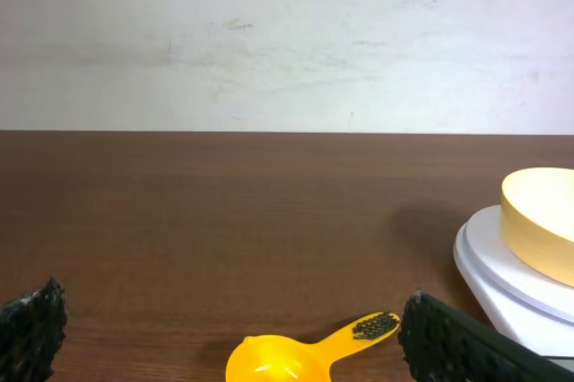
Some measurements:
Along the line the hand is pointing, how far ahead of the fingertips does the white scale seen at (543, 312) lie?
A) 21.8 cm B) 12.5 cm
B

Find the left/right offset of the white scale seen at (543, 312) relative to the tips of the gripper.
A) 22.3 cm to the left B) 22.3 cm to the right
B

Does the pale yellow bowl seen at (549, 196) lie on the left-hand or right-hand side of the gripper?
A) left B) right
B

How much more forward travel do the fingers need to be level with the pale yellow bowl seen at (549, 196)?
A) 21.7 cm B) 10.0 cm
A

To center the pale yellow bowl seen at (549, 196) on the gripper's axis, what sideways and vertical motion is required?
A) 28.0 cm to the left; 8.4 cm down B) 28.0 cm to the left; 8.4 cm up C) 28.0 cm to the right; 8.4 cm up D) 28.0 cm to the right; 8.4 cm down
D

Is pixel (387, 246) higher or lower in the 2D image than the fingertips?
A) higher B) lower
A

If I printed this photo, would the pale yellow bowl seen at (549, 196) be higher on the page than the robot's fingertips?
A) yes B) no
A

